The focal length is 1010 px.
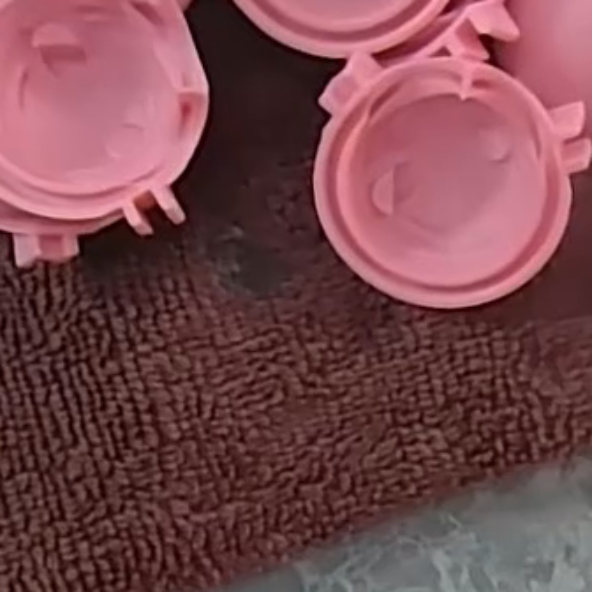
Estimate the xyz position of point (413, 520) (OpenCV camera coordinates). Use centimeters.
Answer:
(1.6, 3.1, 13.7)

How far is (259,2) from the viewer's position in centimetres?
12.4

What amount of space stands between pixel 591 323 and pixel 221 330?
1.87 inches

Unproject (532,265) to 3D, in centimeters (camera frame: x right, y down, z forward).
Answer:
(2.9, -0.4, 12.2)

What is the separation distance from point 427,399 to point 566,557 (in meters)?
0.031

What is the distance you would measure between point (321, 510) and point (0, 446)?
4.2 cm

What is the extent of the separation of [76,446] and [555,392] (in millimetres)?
62

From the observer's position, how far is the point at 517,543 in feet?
0.444

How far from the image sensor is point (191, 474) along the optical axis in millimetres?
129

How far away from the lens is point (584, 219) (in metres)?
0.133

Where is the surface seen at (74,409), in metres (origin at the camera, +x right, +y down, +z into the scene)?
(-0.028, 0.015, 0.132)

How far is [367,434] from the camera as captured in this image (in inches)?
5.11

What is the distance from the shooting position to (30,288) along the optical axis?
0.136m

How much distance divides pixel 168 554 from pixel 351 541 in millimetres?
25

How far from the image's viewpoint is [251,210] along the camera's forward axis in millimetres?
134

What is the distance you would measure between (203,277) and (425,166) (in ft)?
0.104

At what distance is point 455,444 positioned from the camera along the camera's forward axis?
127 millimetres

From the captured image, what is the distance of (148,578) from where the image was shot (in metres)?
0.129
